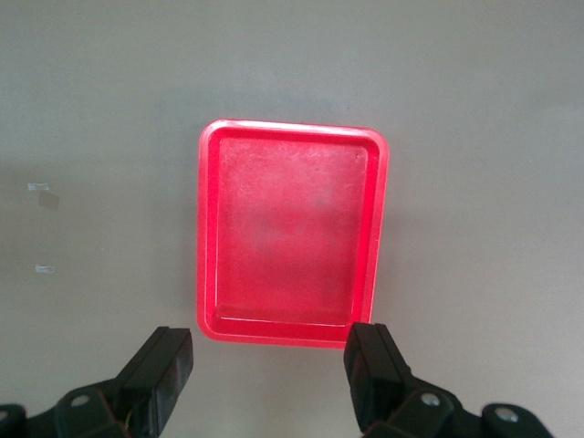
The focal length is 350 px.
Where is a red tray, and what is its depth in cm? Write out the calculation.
Location: (293, 193)
Opposite edges: (281, 344), (296, 124)
Size in the image = sqrt((296 - 281)^2 + (344 - 124)^2) = 221 px
True size ≈ 32.9 cm
Distance = focal length * true size / size in the image = 350 * 32.9 / 221 = 52.1 cm
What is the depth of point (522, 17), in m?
0.479
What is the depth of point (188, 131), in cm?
51.5
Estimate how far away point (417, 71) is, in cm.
49.4
